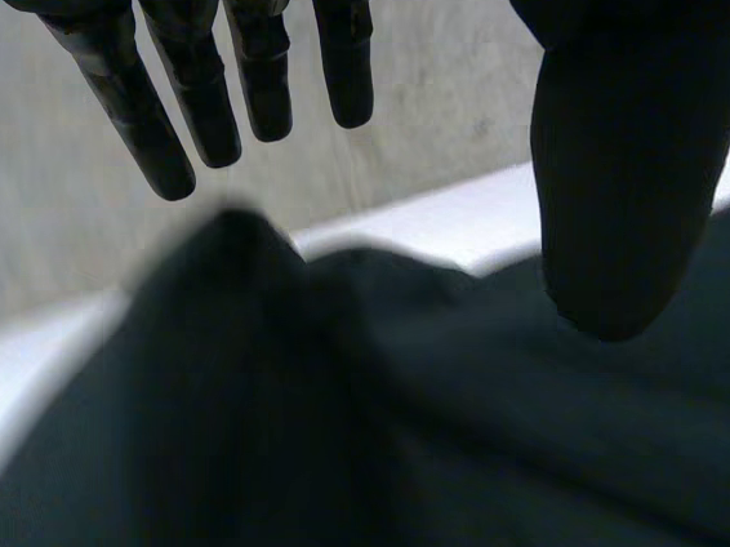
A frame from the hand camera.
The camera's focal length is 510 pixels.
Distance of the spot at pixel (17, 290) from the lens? 0.631 m
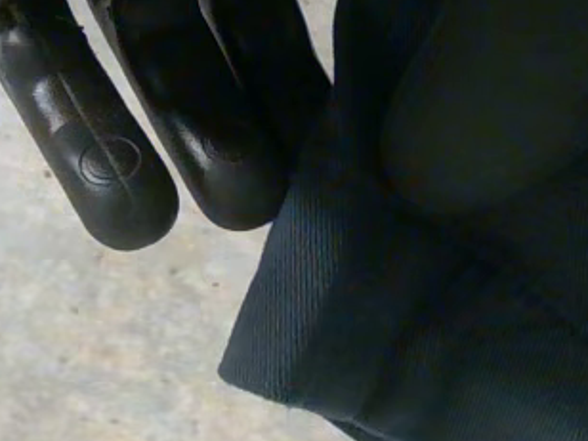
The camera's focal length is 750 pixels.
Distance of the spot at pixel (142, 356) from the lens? 0.514 m
